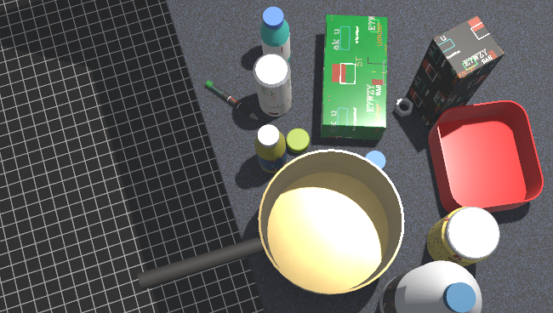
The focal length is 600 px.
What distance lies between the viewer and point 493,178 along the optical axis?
0.932 m

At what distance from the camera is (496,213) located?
36.23 inches

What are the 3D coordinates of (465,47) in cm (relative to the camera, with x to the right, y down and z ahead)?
(24.7, -14.3, 77.4)

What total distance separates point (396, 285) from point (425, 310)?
0.121 m

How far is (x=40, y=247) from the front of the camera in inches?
67.63

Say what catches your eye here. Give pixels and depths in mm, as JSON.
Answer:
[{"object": "can", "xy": [273, 83], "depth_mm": 849}, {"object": "bottle", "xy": [275, 33], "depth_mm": 892}, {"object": "bin", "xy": [485, 156], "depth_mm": 942}]

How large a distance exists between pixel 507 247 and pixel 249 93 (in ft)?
1.566

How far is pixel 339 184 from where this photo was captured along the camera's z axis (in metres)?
0.940

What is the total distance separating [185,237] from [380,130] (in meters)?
0.937

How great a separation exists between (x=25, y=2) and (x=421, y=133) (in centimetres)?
146.4

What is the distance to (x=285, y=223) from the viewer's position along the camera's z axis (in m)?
0.927

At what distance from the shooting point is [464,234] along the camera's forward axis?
78.7 centimetres

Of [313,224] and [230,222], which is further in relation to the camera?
[230,222]

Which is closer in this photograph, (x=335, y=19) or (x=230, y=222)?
(x=335, y=19)

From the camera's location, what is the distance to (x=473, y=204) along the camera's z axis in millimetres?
923

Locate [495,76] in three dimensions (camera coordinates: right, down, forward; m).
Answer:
(0.364, -0.132, 0.980)

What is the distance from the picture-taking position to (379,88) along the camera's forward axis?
2.993 ft
